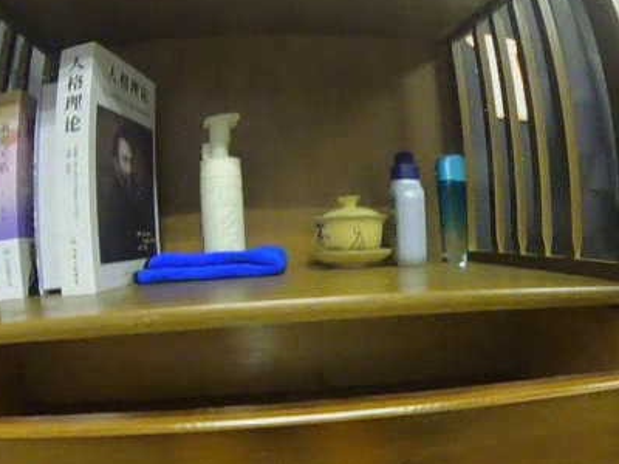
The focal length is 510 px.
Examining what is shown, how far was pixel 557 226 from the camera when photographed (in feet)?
1.464

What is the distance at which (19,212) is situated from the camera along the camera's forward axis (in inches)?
16.93

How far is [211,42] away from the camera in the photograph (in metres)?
0.638

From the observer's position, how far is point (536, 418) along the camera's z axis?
0.421 feet

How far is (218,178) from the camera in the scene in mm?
521

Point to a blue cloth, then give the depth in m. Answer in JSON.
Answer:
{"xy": [211, 265], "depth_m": 0.470}

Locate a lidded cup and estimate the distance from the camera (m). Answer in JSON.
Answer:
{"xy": [350, 228], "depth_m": 0.513}

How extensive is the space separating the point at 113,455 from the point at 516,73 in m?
0.564

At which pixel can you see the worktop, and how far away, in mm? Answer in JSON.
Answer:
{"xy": [268, 300], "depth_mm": 280}

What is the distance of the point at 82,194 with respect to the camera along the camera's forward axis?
405mm

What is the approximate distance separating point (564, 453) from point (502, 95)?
503mm

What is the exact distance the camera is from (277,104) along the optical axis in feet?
2.118

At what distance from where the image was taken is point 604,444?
13.1 centimetres

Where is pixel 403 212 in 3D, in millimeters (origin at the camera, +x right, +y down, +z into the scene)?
(97, -26, 530)

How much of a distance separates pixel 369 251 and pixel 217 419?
40.5 centimetres

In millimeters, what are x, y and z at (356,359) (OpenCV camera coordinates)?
(40, 123, 416)

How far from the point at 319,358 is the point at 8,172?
1.169ft

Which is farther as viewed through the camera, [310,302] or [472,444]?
[310,302]

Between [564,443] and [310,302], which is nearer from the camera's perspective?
[564,443]

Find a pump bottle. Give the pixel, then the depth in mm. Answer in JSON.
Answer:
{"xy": [220, 186], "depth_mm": 521}
